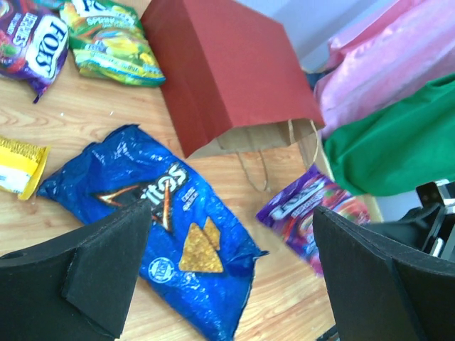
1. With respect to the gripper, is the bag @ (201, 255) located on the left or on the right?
left
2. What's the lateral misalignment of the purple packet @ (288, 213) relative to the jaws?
right 7.9 cm
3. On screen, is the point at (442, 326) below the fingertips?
yes
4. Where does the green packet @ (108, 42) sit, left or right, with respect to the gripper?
left
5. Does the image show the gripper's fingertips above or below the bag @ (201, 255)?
above
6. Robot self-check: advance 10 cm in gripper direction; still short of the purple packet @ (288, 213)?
yes
